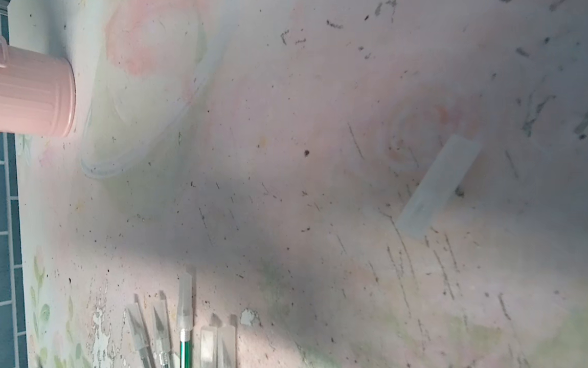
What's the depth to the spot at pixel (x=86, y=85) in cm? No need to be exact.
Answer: About 36 centimetres.
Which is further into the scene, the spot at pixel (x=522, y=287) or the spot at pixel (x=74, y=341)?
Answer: The spot at pixel (x=74, y=341).
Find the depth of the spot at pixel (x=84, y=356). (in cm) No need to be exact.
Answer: About 37 centimetres.
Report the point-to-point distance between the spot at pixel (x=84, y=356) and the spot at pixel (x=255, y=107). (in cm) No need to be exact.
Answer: About 38 centimetres.
